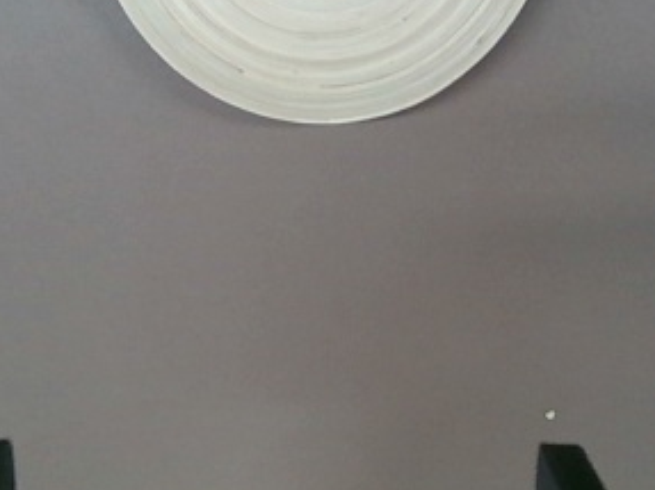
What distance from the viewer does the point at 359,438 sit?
686mm

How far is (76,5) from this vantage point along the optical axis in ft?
2.009

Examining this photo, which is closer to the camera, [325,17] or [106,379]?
[325,17]

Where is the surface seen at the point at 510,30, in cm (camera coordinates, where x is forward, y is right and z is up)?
(60.9, 12.8, 15.1)

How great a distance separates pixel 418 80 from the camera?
1.966 feet

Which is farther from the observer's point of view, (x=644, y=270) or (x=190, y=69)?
(x=644, y=270)

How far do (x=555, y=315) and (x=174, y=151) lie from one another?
0.303m

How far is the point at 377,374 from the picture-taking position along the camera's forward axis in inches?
26.50

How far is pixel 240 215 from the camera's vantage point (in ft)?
2.120

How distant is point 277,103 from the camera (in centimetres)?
61.1

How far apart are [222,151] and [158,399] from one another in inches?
7.76

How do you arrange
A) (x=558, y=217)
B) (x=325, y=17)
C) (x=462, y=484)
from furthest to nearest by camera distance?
(x=462, y=484), (x=558, y=217), (x=325, y=17)

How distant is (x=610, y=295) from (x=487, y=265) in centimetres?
9.3

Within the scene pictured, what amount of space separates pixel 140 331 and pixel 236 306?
0.075m

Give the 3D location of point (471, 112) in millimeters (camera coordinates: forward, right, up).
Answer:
(624, 102, 95)

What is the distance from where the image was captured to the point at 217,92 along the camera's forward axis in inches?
23.90

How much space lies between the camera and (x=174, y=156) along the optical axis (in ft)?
2.090

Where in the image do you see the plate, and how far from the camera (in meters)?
[281, 26], 0.599 meters
